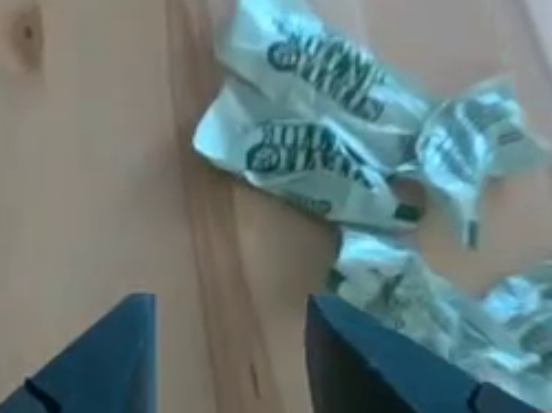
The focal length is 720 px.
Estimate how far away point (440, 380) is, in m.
0.078
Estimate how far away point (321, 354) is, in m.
0.100
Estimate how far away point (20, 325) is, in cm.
15.5
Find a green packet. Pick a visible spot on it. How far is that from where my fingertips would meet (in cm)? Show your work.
Where the fingertips would meet: pixel (248, 333), depth ~ 10.9 cm
Green packet: pixel (294, 155), depth ~ 16.8 cm
Forward = object depth - fingertip depth = 16.8 - 10.9 = 5.9 cm
Right of the fingertips ~ 1.7 cm
Down from the fingertips ~ -3.1 cm
Total distance = sqrt(forward**2 + right**2 + down**2) = sqrt(5.9**2 + 1.7**2 + (-3.1)**2) = 6.9 cm
